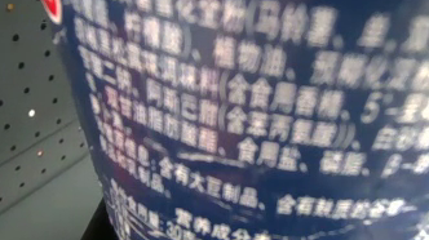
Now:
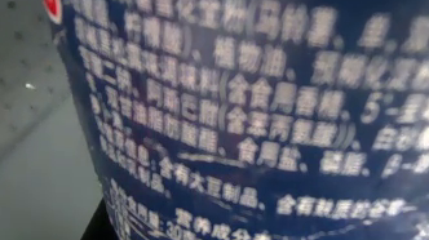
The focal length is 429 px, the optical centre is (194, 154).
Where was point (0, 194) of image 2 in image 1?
[79, 179]
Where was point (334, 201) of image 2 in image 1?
on the gripper
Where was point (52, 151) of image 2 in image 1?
hidden
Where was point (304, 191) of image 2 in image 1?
on the gripper
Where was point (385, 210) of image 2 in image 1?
on the gripper
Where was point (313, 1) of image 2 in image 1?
on the gripper
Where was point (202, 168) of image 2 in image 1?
on the gripper
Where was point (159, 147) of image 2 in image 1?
on the gripper
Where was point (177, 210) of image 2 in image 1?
on the gripper
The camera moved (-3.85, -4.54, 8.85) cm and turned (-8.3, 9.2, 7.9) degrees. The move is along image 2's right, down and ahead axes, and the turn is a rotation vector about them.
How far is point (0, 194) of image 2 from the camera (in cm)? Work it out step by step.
Match in image 1: (79, 179)
Lens distortion: small
With the camera's turn undone = (79, 179) rotated by (8.3, -9.2, -7.9) degrees = (2, 138)
Parallax in y = 138 − 194 = -56 px
Pixels from centre = 138 − 154 = -16 px
Depth = (focal length × move down − pixels from centre × move ahead) / parallax = (429 × (-4.54) − (-16) × 8.85) / (-56) = (-1947.66 − (-141.6)) / (-56) = -1806.06 / (-56) = 32.3 cm
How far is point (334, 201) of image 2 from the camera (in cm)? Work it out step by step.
Match in image 1: it moves with the camera, so can't triangulate
Estimated depth ≈ 4.9 cm
